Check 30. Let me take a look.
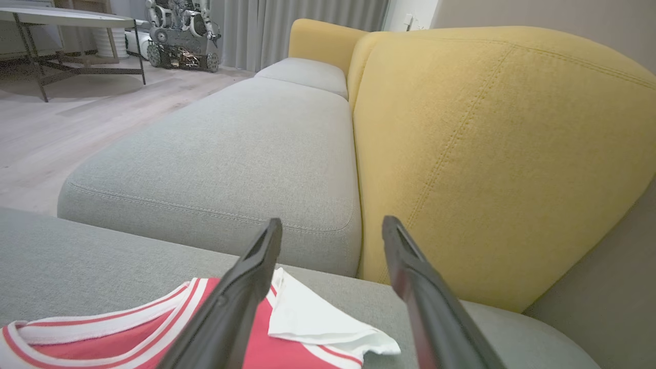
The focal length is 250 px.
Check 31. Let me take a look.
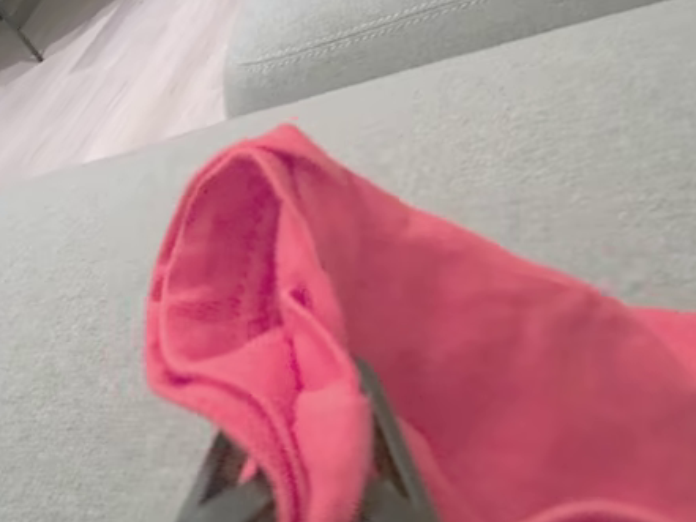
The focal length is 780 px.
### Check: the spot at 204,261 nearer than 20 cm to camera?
Yes

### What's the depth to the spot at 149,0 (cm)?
Approximately 201.3 cm.

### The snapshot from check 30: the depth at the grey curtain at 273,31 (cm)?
About 298.1 cm from the camera.

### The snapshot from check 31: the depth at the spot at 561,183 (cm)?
Maybe 28.0 cm.

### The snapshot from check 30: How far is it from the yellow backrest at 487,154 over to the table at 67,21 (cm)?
Roughly 215.3 cm.

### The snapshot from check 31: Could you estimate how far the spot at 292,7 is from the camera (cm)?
That's 61.0 cm.

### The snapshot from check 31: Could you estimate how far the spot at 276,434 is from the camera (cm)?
8.7 cm.

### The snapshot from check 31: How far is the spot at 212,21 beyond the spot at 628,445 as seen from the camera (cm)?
The spot at 212,21 sits 156.2 cm further back.

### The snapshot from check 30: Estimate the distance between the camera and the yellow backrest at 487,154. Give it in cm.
The depth is 28.7 cm.

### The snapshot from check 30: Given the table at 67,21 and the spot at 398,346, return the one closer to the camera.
That would be the spot at 398,346.

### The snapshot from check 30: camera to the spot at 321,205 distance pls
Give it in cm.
The depth is 47.7 cm.

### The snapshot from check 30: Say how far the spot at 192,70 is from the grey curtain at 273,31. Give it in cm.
Around 107.9 cm.

